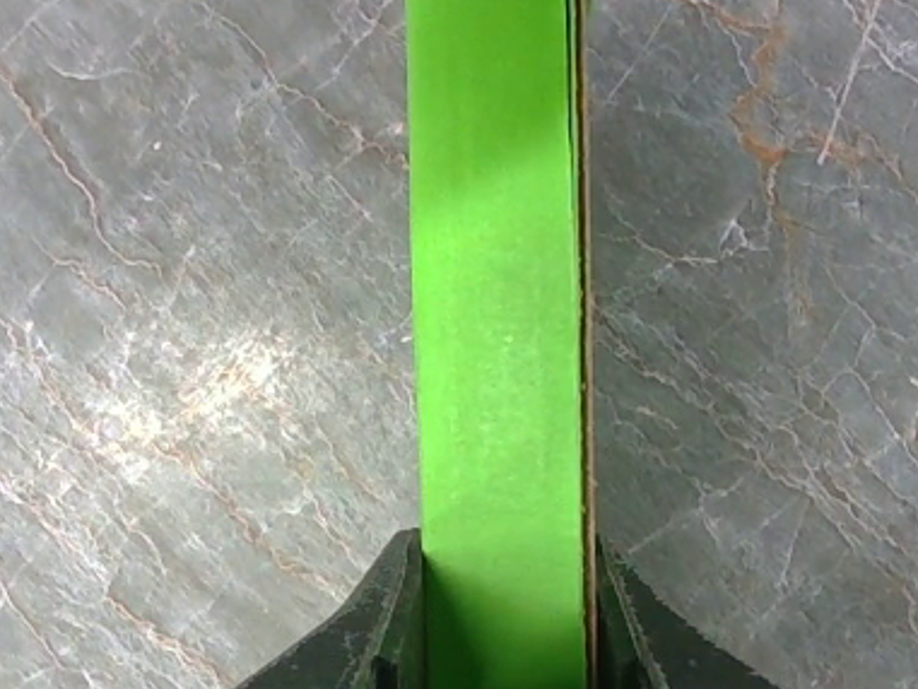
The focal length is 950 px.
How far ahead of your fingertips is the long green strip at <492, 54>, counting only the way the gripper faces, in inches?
Around 1.5 inches.
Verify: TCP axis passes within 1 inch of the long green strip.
No.
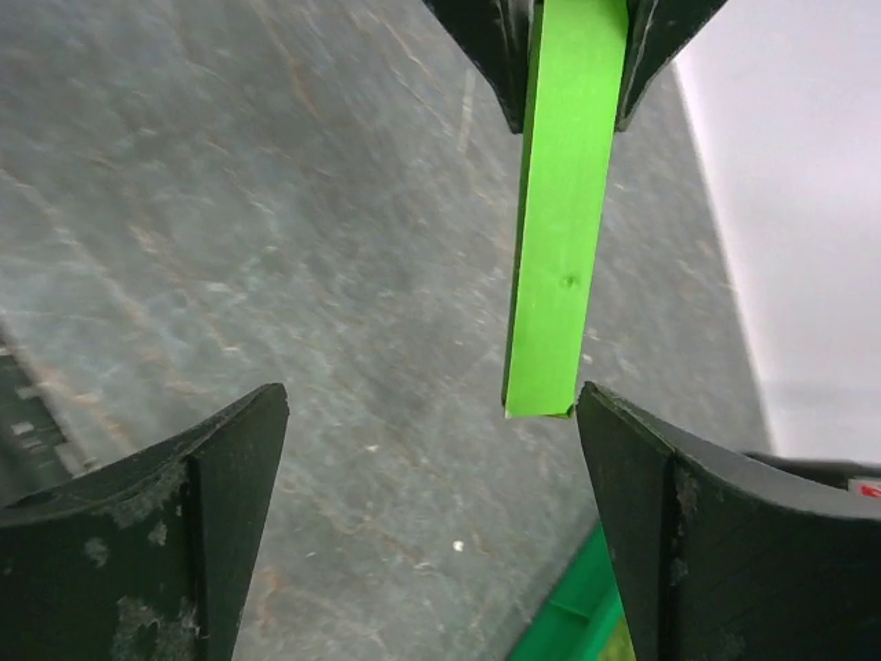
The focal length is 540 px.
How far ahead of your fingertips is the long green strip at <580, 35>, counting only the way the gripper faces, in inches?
Around 2.4 inches.
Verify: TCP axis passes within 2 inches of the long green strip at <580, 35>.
No.
